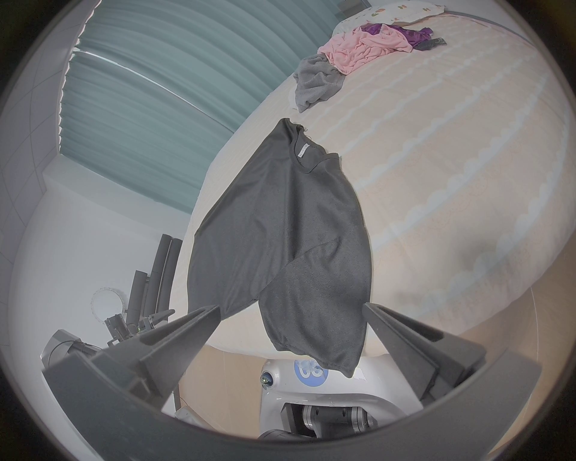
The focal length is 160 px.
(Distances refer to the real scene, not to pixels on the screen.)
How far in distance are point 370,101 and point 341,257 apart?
0.962 ft

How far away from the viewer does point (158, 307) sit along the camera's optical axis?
58.59 inches

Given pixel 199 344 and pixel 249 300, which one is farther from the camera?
pixel 249 300

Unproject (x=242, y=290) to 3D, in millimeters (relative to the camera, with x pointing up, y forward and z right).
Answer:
(-107, 265, -82)

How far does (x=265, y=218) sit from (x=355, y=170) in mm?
181

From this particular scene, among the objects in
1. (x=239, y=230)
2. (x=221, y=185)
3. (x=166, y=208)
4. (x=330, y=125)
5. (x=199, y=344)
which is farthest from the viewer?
(x=166, y=208)

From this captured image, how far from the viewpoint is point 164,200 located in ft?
6.839

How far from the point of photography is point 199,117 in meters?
1.251

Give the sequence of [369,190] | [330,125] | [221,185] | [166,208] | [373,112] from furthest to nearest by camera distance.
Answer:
[166,208] > [221,185] > [330,125] > [373,112] > [369,190]

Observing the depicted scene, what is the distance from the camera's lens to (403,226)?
13.5cm

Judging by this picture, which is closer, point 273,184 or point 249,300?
point 249,300

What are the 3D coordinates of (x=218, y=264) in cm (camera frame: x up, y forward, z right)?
(-8.6, 37.1, -17.7)

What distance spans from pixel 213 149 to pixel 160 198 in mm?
1323

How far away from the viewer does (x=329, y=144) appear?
0.256 meters

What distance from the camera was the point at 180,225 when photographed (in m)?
2.215

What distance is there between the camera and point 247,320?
236 millimetres

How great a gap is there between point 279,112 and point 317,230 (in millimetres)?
579

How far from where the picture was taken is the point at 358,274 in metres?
0.148

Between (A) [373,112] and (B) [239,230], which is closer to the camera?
(A) [373,112]

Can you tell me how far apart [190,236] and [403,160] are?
944mm

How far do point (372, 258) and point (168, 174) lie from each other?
2.506 metres

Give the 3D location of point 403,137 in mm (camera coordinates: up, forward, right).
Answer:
(124, 158, 155)

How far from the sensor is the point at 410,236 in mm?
127
